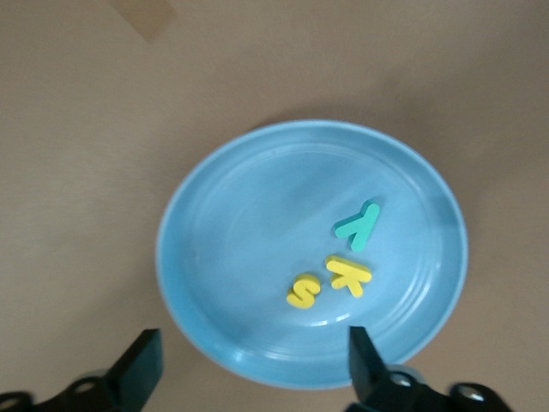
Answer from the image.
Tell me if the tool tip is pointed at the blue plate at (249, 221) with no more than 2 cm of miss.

Nope.

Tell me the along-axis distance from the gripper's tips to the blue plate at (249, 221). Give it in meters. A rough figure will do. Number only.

0.06

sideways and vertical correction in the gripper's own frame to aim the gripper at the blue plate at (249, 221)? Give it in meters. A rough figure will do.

left 0.01; up 0.05

